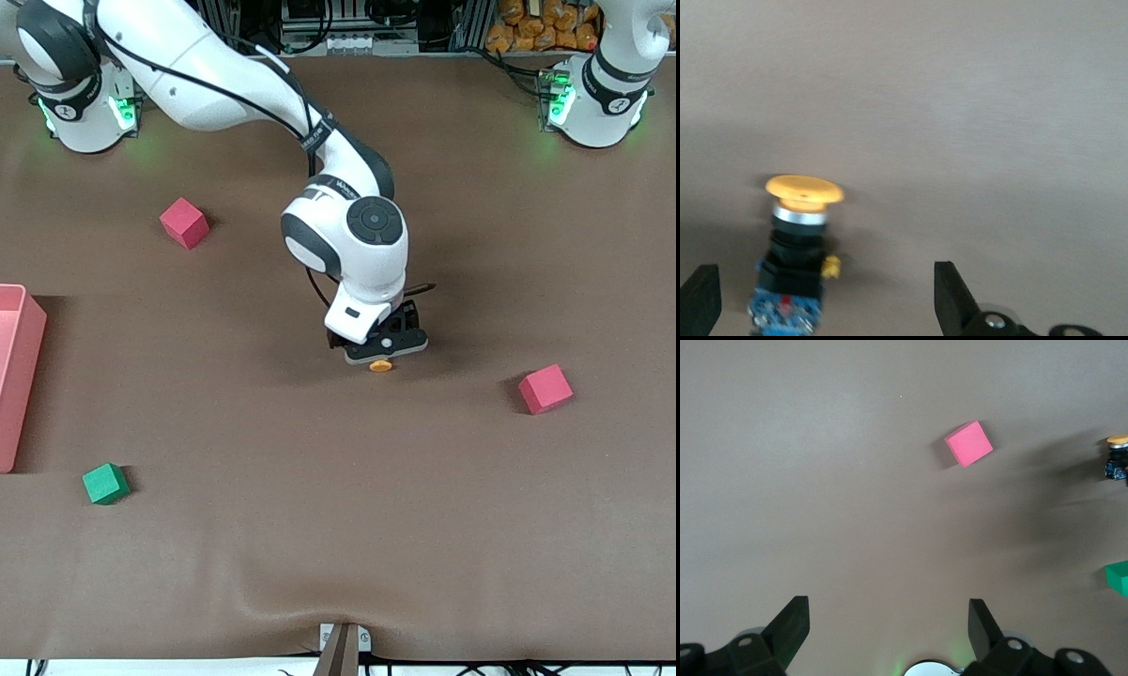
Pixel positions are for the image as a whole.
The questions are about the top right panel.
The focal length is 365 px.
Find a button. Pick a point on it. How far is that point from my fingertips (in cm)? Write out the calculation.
Where the fingertips would meet: pixel (827, 267), depth ≈ 16.4 cm
Button: pixel (795, 262), depth ≈ 19.3 cm
Forward = object depth − fingertip depth = 19.3 − 16.4 = 2.9 cm
Right of the fingertips ≈ -1.9 cm
Down from the fingertips ≈ 0.8 cm
Straight-line distance = √(forward² + right² + down²) = √(2.9² + (-1.9)² + 0.8²) = 3.6 cm
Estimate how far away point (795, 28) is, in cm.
20.5
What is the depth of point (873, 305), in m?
0.21
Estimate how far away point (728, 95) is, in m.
0.21
